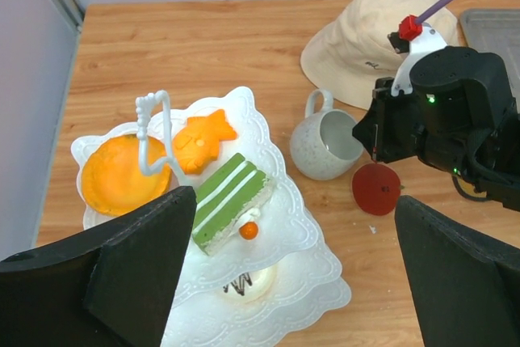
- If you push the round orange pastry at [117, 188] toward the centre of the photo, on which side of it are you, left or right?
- Left
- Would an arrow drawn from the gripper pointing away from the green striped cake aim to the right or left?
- Right
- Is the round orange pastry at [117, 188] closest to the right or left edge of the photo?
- Left
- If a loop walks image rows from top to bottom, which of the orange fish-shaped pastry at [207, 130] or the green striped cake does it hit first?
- The orange fish-shaped pastry
